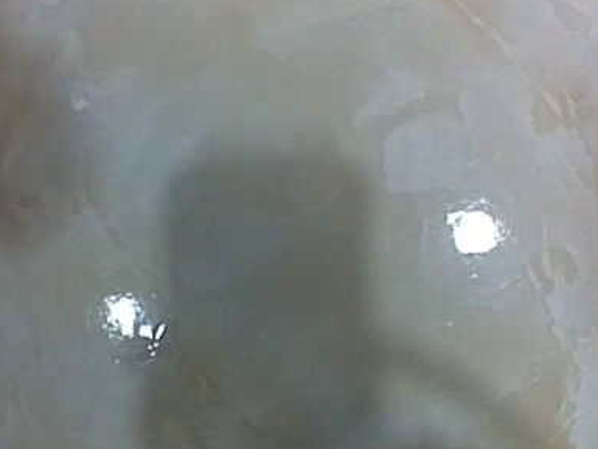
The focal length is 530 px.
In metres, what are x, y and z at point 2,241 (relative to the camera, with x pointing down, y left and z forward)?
(0.003, 0.064, 0.103)

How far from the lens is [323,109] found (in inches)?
3.72

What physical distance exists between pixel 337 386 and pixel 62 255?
2.38 inches

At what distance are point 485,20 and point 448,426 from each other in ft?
0.246

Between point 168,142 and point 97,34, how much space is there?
30 mm

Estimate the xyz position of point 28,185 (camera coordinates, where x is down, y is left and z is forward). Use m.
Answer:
(-0.009, 0.057, 0.102)

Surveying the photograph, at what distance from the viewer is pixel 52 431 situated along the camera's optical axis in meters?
0.100

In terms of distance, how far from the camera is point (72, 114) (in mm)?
102

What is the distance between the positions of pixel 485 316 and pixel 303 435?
40mm

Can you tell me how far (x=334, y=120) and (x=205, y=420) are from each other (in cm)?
6.1

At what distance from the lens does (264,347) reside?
0.094m

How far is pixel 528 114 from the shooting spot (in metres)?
0.089

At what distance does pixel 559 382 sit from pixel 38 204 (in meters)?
0.109

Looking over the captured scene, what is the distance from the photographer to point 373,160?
0.305 feet

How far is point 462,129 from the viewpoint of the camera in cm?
9.1

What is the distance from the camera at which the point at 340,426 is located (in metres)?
0.092

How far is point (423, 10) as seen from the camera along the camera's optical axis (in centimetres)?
9.3

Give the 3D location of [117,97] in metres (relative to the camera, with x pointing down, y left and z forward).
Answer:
(-0.026, 0.036, 0.100)
